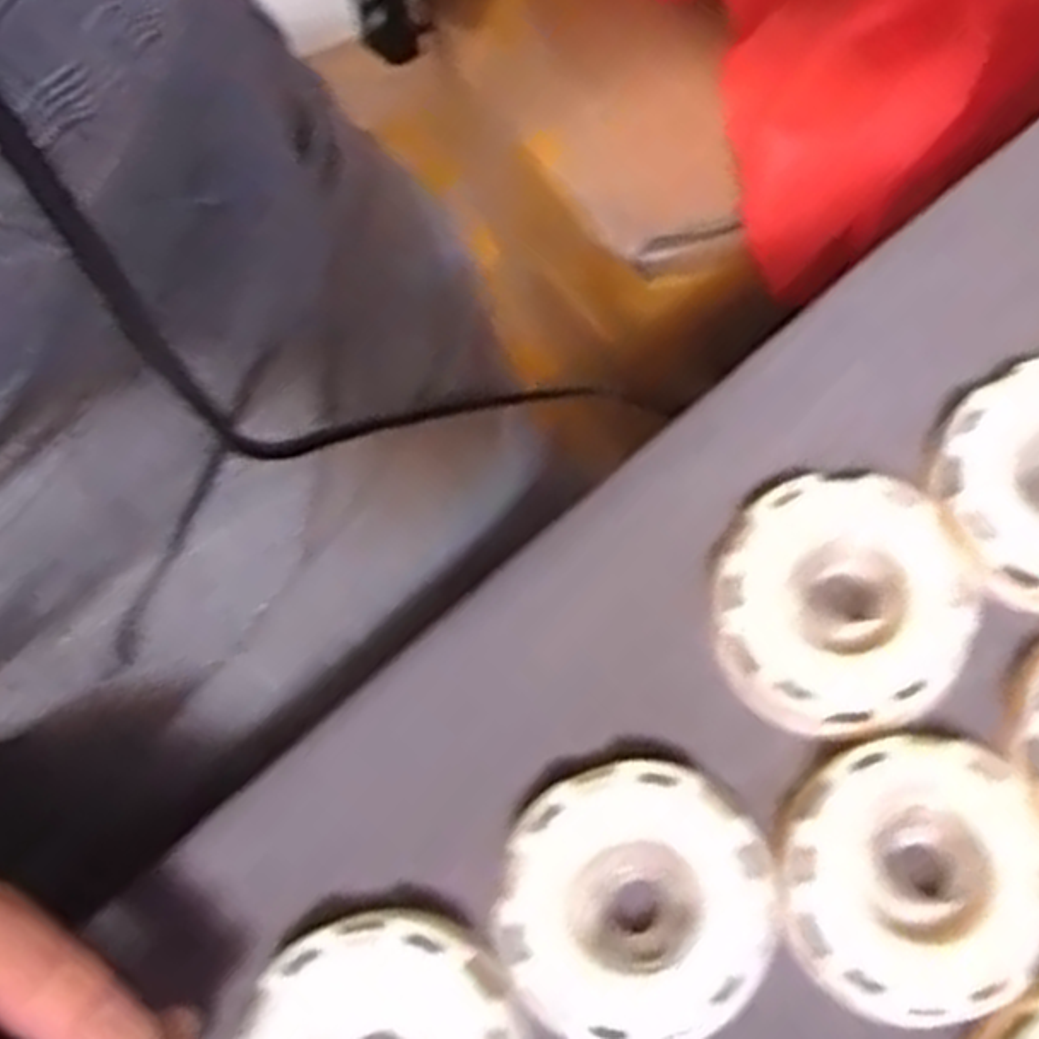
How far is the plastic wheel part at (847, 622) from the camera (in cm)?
36.2
